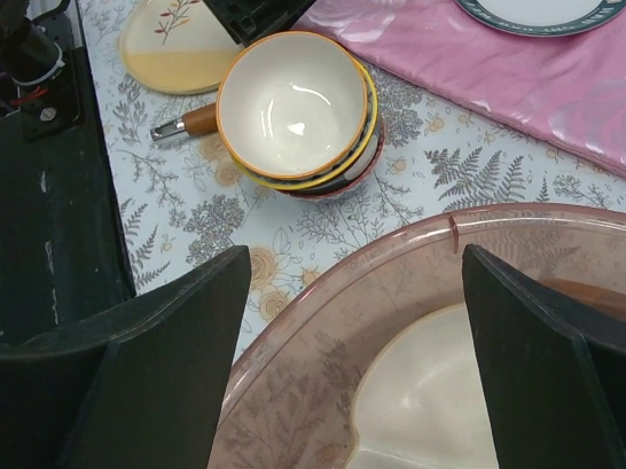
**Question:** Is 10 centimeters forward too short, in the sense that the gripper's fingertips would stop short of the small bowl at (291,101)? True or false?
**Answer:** true

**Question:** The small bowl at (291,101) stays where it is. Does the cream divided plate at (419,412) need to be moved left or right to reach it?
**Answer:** left

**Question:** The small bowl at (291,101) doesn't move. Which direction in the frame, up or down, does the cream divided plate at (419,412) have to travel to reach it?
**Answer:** up

